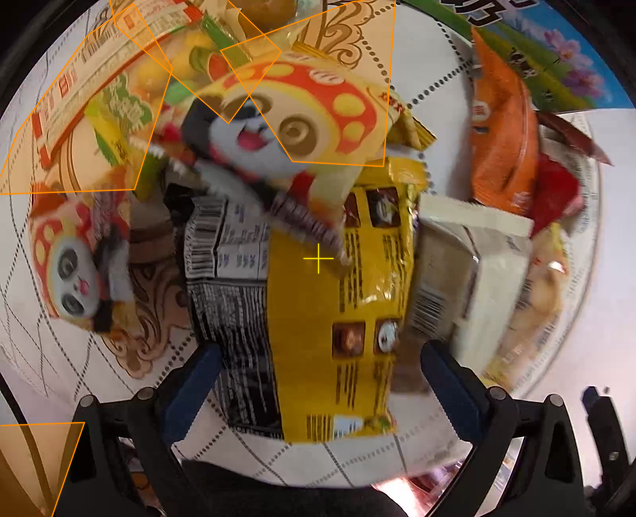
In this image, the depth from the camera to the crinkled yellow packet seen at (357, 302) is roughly 9.1 cm.
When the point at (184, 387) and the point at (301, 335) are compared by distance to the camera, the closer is the point at (184, 387).
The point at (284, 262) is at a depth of 9.0 cm.
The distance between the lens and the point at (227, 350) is 10.0 cm.
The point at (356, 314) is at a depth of 9.2 cm.
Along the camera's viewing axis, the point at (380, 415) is 10.7 cm out.
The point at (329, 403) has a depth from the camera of 10.3 cm.
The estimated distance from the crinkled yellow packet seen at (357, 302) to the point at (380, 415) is 6.7 cm.
